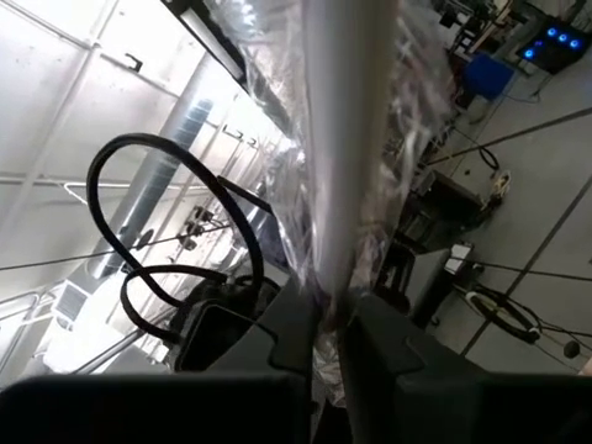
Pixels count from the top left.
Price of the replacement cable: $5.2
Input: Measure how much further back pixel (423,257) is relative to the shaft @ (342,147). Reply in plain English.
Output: 1.07 m behind.
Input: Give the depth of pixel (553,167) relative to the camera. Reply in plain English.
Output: 3.07 m or so.
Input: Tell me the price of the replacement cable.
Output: $5.2
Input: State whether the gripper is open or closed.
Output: The gripper is mostly closed, with its jaws close together around something.
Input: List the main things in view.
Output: There are dark gripper jaws, a pale rod-like object, clear plastic wrap, black cables, a metal ceiling duct and a tiled floor.
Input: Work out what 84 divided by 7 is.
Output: 84 divided by 7 is 12.
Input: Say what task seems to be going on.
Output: Gripping a plastic-wrapped item
